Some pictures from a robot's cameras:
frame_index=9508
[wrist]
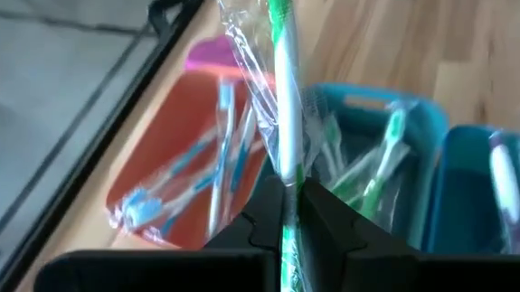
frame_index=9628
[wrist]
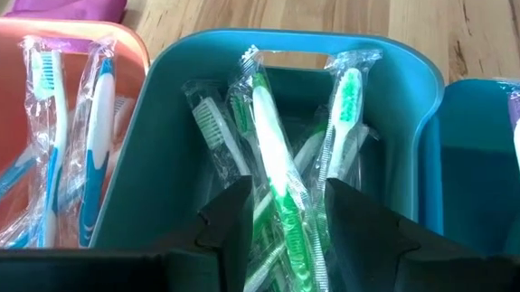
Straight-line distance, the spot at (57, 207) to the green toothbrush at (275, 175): 13.1 centimetres.
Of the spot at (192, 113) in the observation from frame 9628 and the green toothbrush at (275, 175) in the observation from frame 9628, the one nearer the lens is the green toothbrush at (275, 175) in the observation from frame 9628.
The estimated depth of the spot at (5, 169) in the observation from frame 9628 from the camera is 20.4 centimetres.
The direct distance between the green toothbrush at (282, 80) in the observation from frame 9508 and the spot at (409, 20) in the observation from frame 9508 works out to 40.3 centimetres.
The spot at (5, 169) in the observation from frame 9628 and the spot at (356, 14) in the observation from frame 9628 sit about 29.0 centimetres from each other.
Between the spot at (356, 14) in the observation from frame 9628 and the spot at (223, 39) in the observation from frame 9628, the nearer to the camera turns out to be the spot at (223, 39) in the observation from frame 9628.
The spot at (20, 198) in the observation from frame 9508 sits 173.7 centimetres from the camera.
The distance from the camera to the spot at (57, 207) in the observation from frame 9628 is 17.1 centimetres.
